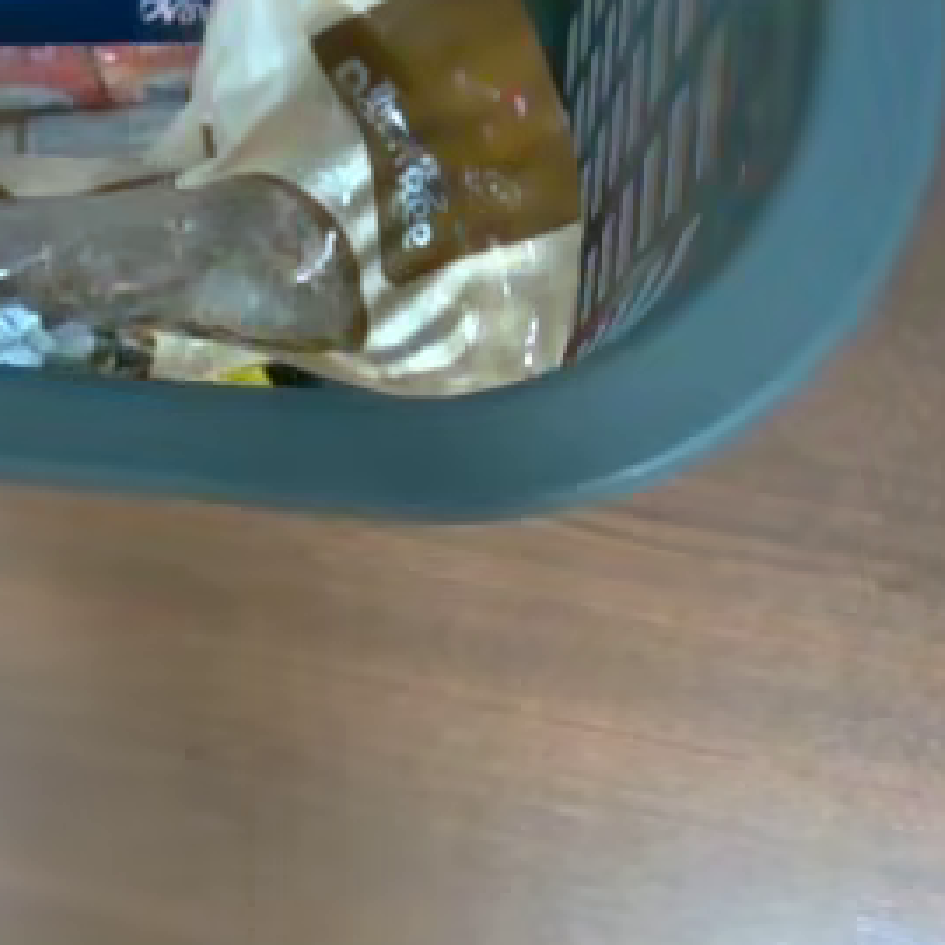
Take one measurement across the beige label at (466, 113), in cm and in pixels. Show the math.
Actual size ≈ 4.9 cm
Endpoints: (369, 148), (550, 84)
Apparent size = sqrt((550 - 369)^2 + (148 - 84)^2) = 192 px
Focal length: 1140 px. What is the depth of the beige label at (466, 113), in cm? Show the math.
Depth = focal length * actual size / apparent size = 1140 * 4.9 / 192 = 29.1 cm
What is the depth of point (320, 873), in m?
0.426
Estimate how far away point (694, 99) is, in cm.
21.3
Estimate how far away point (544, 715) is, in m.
0.425
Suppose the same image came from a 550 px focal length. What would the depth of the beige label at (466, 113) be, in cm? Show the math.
Depth = focal length * actual size / apparent size = 550 * 4.9 / 192 = 14.0 cm
